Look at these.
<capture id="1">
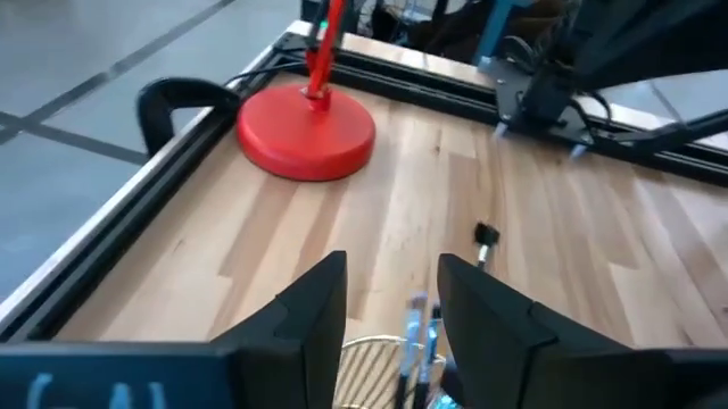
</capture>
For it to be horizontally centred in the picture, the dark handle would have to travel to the right.
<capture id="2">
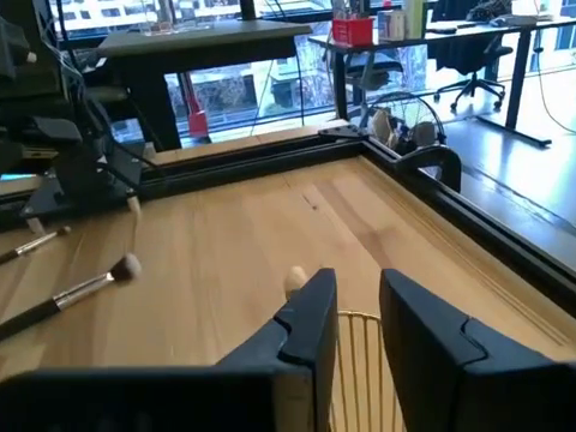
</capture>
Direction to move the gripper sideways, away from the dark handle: right.
